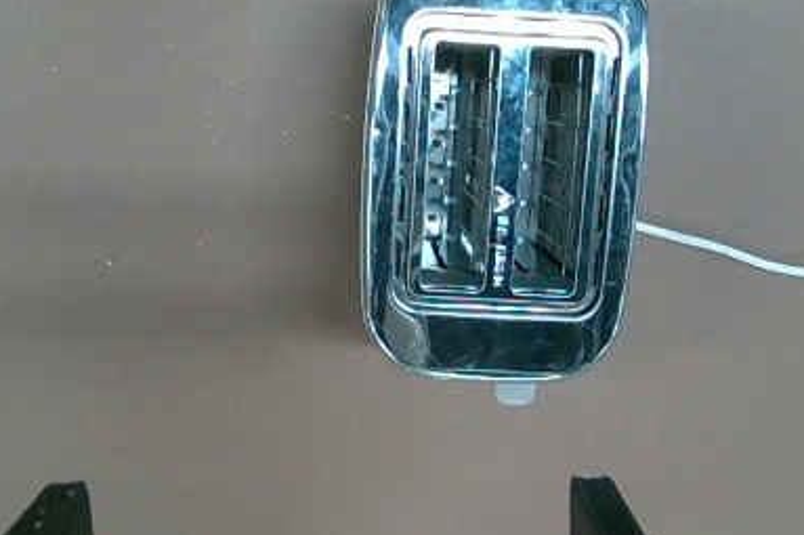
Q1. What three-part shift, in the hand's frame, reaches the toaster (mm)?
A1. right: 81, up: 33, forward: 293

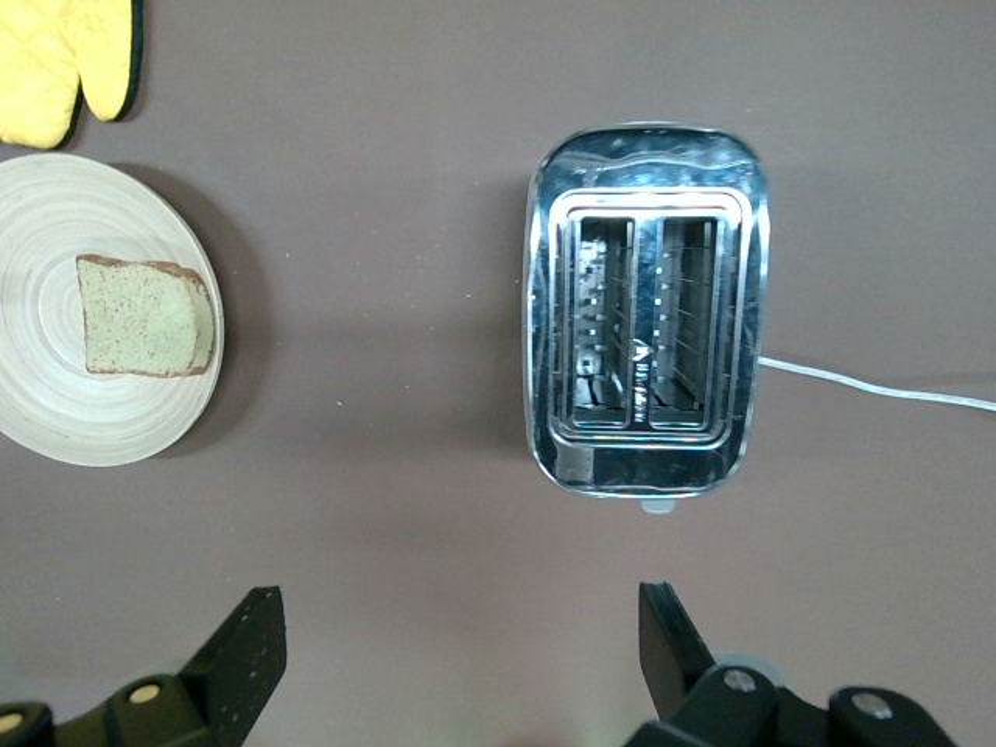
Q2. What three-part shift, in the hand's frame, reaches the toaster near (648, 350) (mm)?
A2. right: 110, up: 49, forward: 241

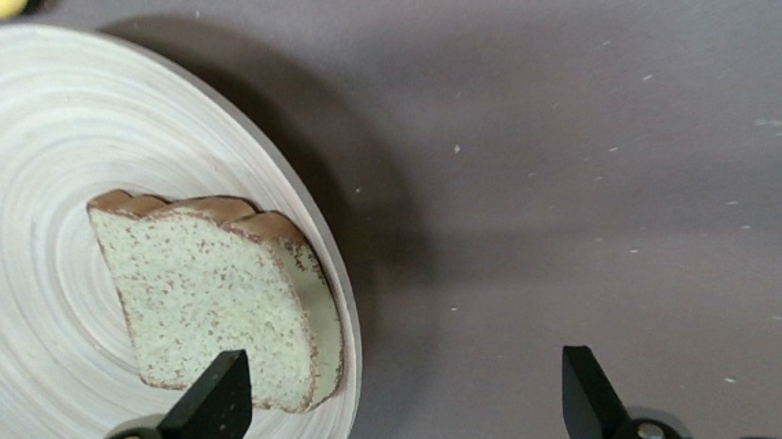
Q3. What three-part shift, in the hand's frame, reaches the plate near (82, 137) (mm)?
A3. left: 182, up: 60, forward: 130

